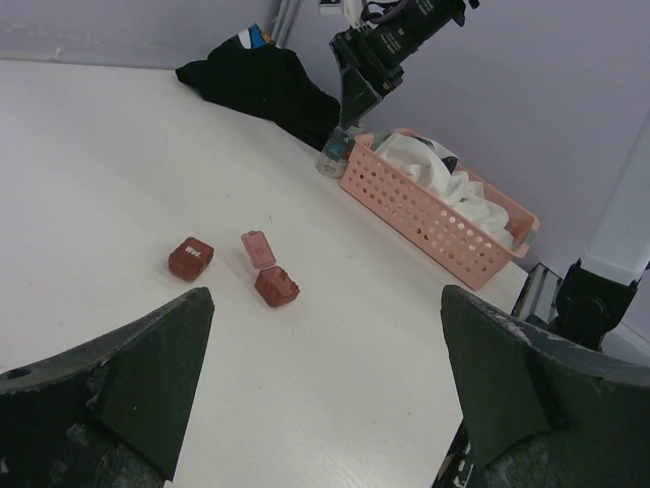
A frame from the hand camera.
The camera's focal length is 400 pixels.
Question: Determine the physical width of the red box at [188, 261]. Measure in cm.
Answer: 4.0

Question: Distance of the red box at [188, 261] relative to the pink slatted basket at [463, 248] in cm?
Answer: 37.7

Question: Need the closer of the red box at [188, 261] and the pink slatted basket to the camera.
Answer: red box

